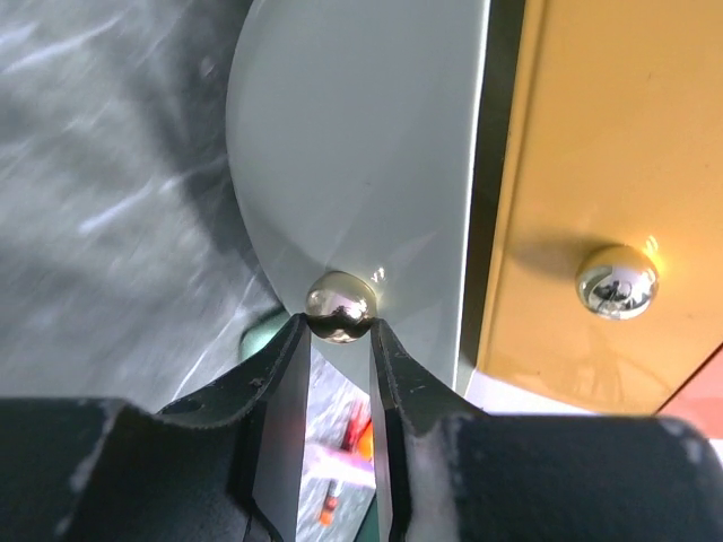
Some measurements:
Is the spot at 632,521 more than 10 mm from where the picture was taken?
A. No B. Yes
B
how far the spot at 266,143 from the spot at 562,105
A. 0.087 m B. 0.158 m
A
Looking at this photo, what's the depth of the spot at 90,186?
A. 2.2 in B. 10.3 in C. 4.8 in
C
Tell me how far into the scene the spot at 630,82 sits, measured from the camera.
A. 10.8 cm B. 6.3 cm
A
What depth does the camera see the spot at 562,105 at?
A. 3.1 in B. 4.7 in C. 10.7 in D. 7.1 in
B
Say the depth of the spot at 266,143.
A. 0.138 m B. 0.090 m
A
